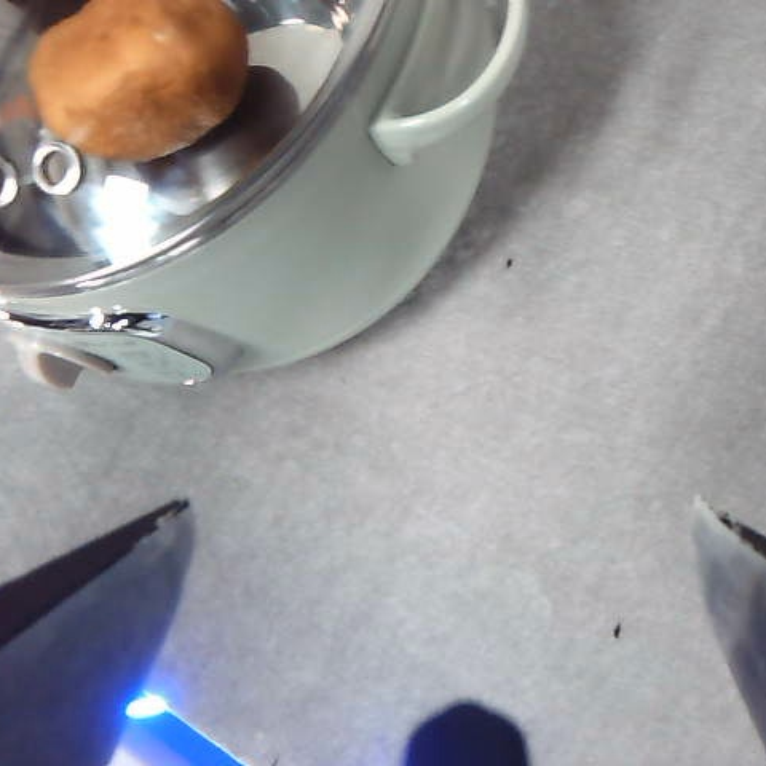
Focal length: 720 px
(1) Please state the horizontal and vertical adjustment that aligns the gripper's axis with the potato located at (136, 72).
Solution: left by 12.3 cm, then up by 8.2 cm
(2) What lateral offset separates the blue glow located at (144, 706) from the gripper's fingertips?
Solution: left by 2.3 cm
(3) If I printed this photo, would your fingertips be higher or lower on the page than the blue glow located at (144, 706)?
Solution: higher
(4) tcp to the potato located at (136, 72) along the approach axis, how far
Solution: 18.6 cm
